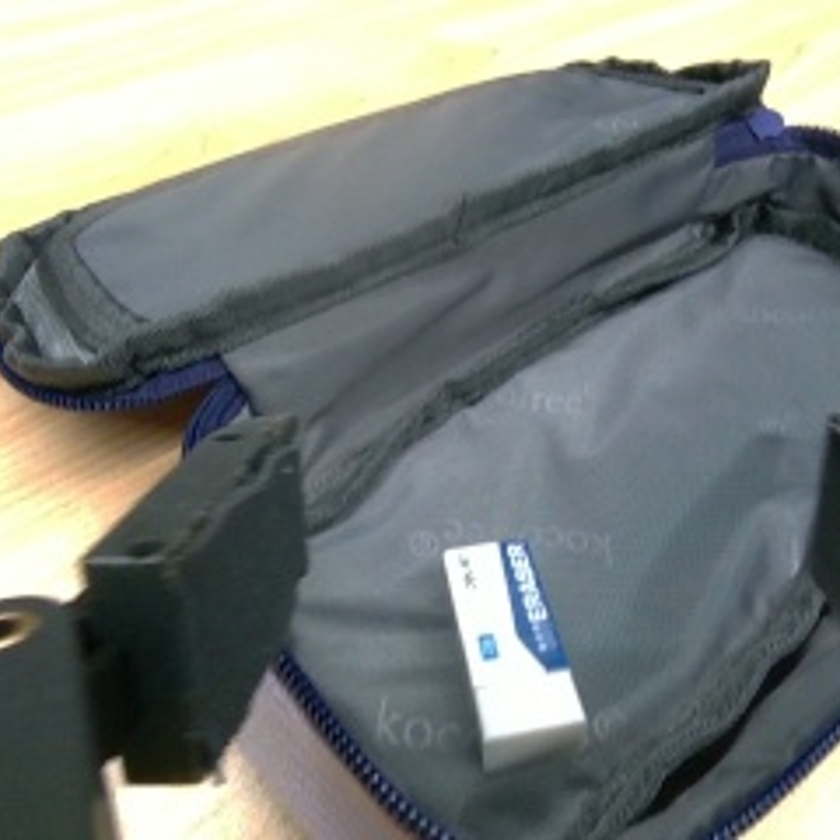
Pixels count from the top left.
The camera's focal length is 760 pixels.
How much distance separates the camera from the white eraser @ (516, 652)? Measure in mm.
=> Close to 136 mm.
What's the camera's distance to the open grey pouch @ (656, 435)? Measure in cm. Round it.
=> Close to 19 cm.
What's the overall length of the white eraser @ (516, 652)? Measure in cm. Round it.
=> 4 cm, roughly.
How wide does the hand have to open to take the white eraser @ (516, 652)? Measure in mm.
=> Around 17 mm across.
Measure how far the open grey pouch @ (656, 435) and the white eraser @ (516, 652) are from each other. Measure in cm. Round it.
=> 8 cm
